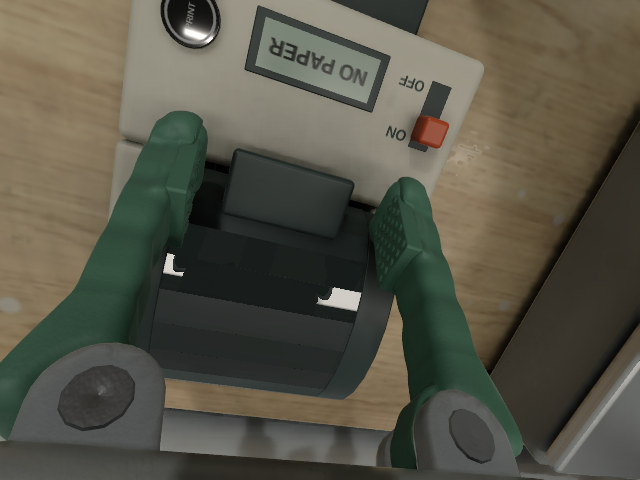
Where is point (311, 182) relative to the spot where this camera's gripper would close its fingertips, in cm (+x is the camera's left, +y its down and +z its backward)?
(-0.5, -0.1, -0.6)

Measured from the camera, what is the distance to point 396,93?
0.512 feet

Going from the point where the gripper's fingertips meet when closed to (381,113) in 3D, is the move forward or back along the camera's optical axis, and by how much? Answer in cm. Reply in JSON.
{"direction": "forward", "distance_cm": 2.5}

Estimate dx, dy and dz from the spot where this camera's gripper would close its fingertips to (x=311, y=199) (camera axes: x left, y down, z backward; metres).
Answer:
(-0.005, 0.006, -0.008)

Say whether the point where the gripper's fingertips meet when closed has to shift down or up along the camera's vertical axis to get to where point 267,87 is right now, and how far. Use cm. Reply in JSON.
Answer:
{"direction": "up", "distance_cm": 4.3}

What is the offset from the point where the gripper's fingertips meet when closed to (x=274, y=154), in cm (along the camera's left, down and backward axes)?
(1.2, -1.7, -2.5)

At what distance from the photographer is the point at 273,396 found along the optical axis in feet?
1.020

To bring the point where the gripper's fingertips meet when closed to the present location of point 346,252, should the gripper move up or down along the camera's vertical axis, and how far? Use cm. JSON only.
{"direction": "down", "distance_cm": 2.7}

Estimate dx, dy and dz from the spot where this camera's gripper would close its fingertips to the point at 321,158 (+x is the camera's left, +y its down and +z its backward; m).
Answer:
(-0.009, -0.016, -0.029)

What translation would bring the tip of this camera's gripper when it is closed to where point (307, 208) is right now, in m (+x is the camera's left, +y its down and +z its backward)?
(-0.004, 0.009, -0.010)

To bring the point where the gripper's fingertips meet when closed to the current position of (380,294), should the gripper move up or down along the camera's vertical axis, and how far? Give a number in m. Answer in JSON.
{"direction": "down", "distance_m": 0.046}

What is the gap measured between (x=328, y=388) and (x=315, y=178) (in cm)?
10.1

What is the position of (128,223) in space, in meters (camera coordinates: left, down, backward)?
(0.044, -0.004, -0.080)

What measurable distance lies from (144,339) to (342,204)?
97 millimetres

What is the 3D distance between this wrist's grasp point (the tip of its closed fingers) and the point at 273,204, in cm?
1.4

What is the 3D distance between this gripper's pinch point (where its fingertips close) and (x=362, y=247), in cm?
4.3

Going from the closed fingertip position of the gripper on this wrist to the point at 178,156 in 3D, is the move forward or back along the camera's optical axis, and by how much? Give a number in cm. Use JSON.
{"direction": "back", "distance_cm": 3.2}

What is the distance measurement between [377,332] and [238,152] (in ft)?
0.315

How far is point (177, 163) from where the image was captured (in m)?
0.099

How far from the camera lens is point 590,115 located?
25.1cm
